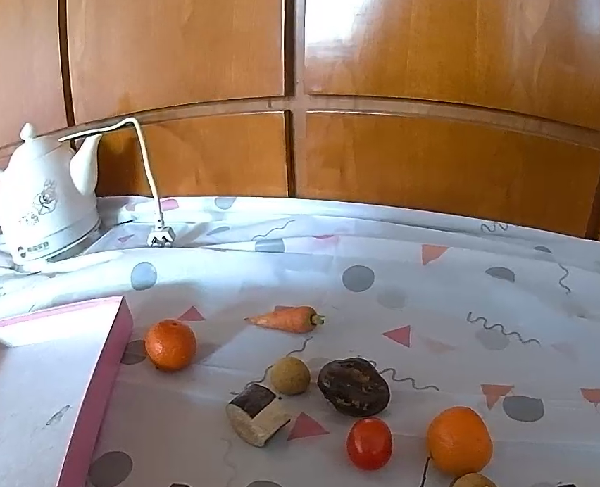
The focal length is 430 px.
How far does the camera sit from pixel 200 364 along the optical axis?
1.030 feet

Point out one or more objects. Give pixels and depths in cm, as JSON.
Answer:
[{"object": "tomato", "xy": [369, 444], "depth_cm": 21.5}, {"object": "cloth", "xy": [592, 362], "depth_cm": 28.8}, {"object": "carrot", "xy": [285, 318], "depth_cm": 34.5}]

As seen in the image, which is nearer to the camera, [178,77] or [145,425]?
[145,425]

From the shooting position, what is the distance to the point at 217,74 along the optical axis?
0.527 meters

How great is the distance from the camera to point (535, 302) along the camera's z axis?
13.61 inches

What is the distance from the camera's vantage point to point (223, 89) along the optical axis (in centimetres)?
53.4

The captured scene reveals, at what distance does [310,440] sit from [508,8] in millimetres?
470

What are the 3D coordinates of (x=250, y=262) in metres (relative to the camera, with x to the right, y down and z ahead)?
(-0.049, 0.017, 0.428)

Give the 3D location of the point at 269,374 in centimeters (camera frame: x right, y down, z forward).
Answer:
(-2.3, 9.3, 30.2)

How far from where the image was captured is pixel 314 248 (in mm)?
428

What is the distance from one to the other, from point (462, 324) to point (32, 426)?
358mm

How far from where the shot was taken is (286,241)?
43.6 centimetres

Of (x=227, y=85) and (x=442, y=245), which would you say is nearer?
(x=442, y=245)

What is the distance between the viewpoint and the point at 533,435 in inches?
8.95

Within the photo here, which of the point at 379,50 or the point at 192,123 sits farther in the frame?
the point at 192,123

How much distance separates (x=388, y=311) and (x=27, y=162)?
0.498 meters

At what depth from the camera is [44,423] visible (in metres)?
0.258

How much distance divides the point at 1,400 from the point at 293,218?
37.3cm
